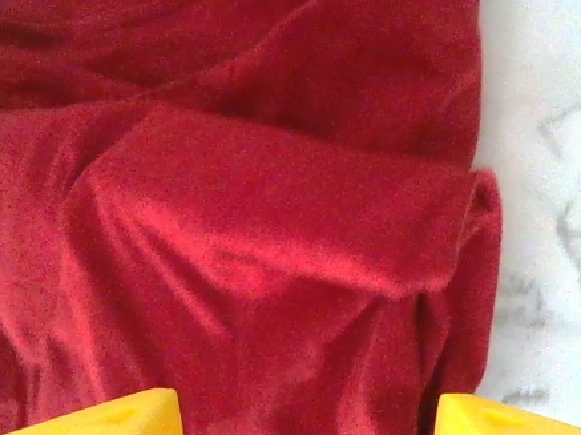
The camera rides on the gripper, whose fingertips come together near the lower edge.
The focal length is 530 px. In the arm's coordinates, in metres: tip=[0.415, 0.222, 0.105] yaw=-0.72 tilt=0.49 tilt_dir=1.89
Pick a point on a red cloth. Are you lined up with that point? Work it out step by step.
Red cloth: pixel (186, 174)
Spot straight below the gripper: (395, 311)
Gap right in the image ≈ -0.055 m
Gap up in the image ≈ 0.037 m
Image right, in the arm's axes = (cos(yaw), sin(yaw)) = (cos(-0.72), sin(-0.72)) = (0.752, -0.659)
Image up, in the arm's axes = (-sin(yaw), cos(yaw)) = (0.659, 0.752)
Move = gap right * image right + gap up * image up = -0.055 * (0.752, -0.659) + 0.037 * (0.659, 0.752) = (-0.017, 0.064) m
Target = tip + move = (0.415, 0.222) + (-0.017, 0.064) = (0.398, 0.286) m
Distance to move = sqrt((-0.017)^2 + 0.064^2) = 0.066 m
Lined up (within 0.02 m)? 0.066 >= 0.02, so no
